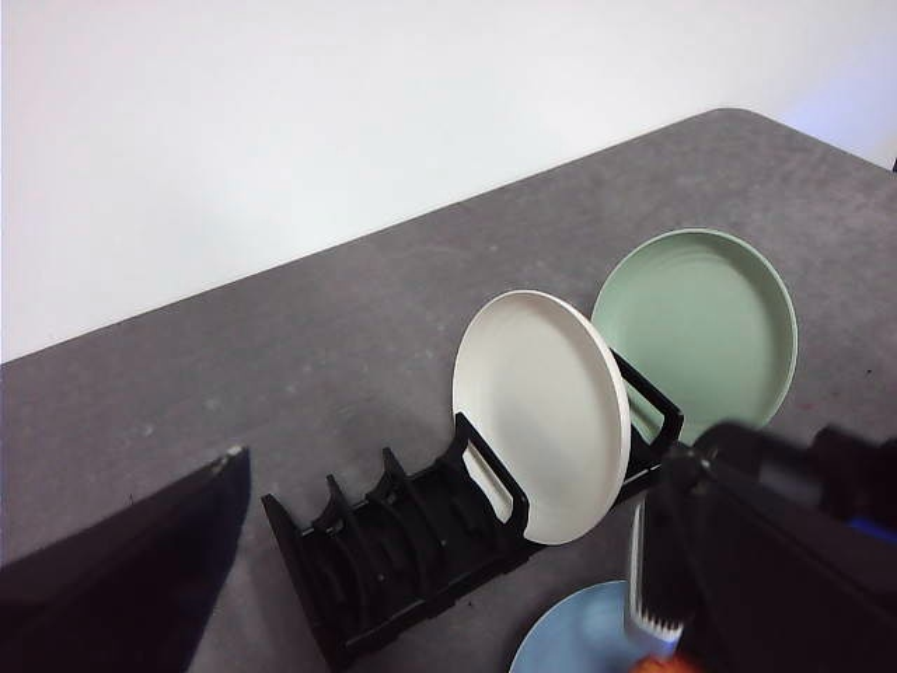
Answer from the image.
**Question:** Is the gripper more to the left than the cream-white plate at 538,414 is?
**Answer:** yes

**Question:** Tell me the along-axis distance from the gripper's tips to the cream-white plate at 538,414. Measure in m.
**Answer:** about 0.356 metres

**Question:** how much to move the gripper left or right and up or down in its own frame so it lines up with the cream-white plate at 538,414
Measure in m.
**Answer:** 0.066 metres right, 0.172 metres down

